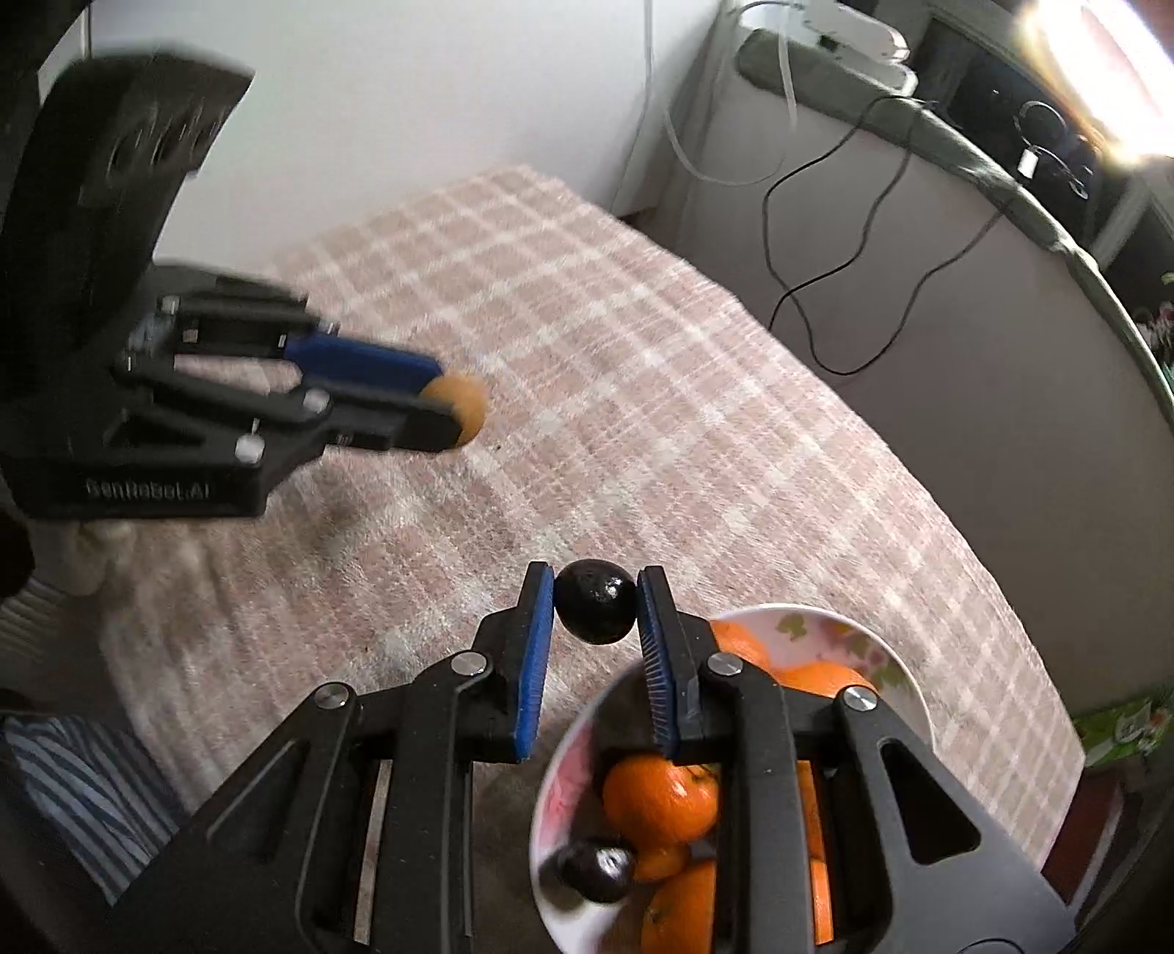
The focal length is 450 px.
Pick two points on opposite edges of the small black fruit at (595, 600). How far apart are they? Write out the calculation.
Real span ≈ 2.5 cm
Endpoints: (595, 559), (595, 645)
Span in pixels = 645 − 559 = 86 px
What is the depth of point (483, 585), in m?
0.180
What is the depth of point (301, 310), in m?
0.141
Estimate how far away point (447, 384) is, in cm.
15.0
